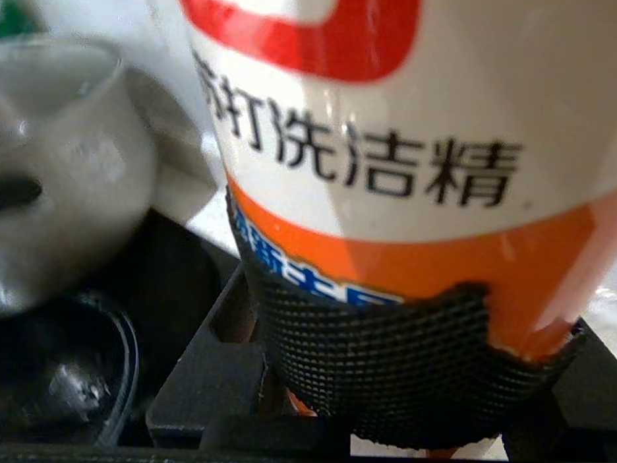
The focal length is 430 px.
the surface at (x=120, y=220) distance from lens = 32.8 centimeters
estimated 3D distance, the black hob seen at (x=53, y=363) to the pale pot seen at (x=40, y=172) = 12.2 centimeters
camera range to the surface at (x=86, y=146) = 28.0 centimeters
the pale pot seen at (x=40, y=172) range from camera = 26.2 centimeters
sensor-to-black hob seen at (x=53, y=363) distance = 28.6 centimeters
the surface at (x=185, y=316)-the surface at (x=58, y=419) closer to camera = The surface at (x=58, y=419)
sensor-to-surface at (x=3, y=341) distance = 30.2 centimeters
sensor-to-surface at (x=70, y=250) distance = 30.6 centimeters
